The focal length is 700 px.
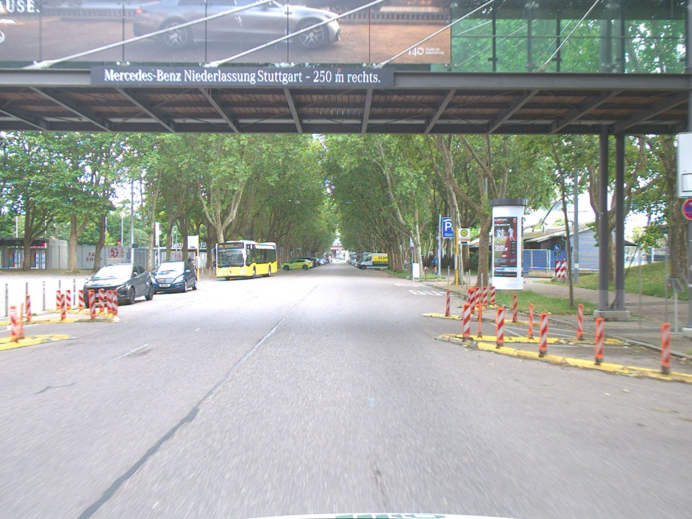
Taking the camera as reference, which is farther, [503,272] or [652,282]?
[652,282]

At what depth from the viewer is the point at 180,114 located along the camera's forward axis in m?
17.6

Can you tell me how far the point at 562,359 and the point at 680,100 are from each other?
7312 millimetres

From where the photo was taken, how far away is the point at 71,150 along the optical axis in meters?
63.2

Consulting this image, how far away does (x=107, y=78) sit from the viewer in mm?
13788

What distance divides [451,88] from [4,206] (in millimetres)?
56192

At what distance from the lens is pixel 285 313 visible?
64.0 ft

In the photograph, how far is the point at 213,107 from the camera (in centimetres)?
1644

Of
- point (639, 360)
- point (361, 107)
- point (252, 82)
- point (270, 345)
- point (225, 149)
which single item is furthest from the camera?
point (225, 149)

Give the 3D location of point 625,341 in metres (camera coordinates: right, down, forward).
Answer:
(5.65, 1.58, 14.05)

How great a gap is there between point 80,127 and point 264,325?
7.73m

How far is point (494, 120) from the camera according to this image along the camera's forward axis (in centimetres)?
1820

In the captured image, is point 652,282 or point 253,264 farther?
point 253,264

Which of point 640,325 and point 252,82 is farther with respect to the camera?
point 640,325

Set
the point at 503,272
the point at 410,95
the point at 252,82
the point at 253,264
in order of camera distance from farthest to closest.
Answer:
the point at 253,264
the point at 503,272
the point at 410,95
the point at 252,82

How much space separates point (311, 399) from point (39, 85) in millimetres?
9628

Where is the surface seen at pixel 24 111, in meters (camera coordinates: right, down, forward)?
(-7.98, -3.49, 17.37)

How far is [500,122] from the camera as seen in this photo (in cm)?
1754

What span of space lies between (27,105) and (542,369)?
42.9 feet

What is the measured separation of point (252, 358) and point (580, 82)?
27.7ft

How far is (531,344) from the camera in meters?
13.5

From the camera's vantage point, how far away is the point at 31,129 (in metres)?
18.9

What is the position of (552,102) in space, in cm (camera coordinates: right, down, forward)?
(485, -351, 1630)
